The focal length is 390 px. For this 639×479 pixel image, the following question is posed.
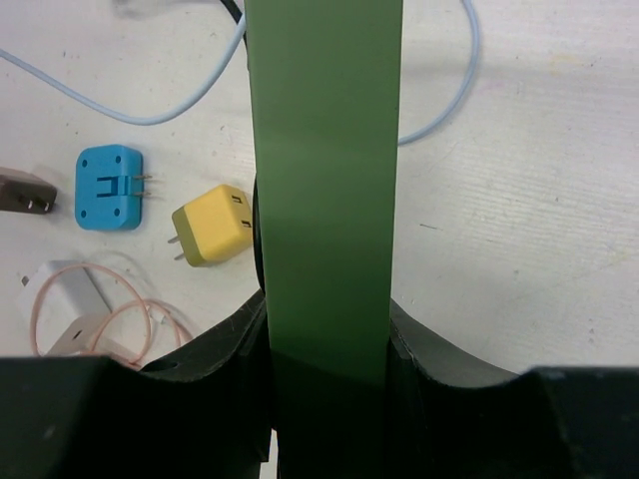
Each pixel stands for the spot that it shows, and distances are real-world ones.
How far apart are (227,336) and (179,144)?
0.776 ft

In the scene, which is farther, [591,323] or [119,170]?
[119,170]

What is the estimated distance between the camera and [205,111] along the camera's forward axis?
28.3 centimetres

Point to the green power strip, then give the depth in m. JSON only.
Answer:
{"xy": [324, 150], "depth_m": 0.077}

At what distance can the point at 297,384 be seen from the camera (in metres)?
0.10

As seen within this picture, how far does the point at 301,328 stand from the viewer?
90 mm

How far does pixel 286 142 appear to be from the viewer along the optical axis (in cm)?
7.6

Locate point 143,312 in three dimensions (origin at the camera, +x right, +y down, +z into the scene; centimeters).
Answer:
(-13.5, 4.9, 28.5)

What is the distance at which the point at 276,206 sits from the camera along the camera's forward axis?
0.263ft

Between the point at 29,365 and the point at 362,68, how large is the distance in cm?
6.6

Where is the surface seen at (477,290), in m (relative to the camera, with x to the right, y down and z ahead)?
(0.082, 0.025, 0.213)

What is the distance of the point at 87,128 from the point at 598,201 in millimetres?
370

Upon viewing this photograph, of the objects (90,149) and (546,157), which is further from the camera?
(90,149)

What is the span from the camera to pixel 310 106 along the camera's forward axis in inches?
2.90

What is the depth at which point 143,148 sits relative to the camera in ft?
0.99

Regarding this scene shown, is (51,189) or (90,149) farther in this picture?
(51,189)

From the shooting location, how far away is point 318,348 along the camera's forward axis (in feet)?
0.30

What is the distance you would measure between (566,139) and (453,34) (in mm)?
86
